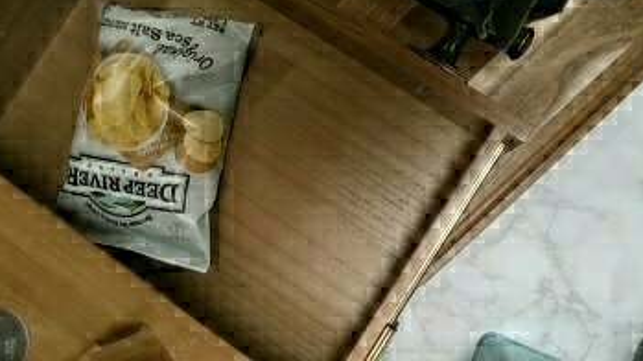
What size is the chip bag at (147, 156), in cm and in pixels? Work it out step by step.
Physical size ≈ 17.2 cm
Edges: (130, 250), (174, 13)
Apparent size = sqrt((174 - 130)^2 + (250 - 13)^2) = 241 px
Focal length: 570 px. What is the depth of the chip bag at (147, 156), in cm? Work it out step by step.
Distance from the camera = focal length * physical size / apparent size = 570 * 17.2 / 241 = 40.7 cm
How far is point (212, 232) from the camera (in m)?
0.427
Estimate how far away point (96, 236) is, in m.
0.413
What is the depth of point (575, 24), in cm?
44.1
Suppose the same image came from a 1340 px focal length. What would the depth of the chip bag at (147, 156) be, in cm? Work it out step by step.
Distance from the camera = focal length * physical size / apparent size = 1340 * 17.2 / 241 = 95.6 cm
